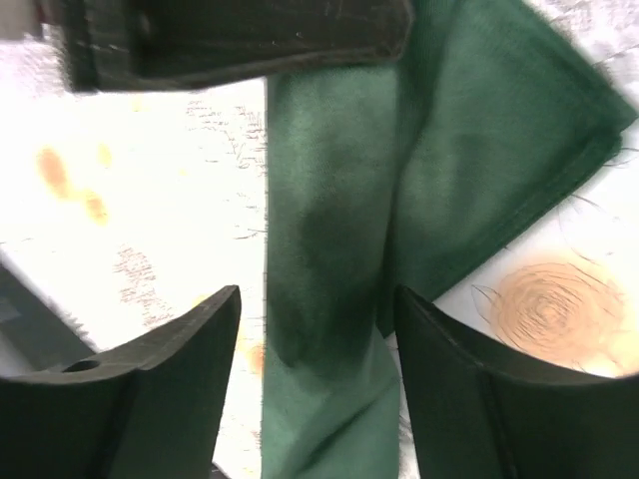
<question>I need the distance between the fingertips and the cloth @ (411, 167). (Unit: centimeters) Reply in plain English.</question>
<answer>approx 6.0cm</answer>
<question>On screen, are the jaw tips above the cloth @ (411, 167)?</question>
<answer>no</answer>
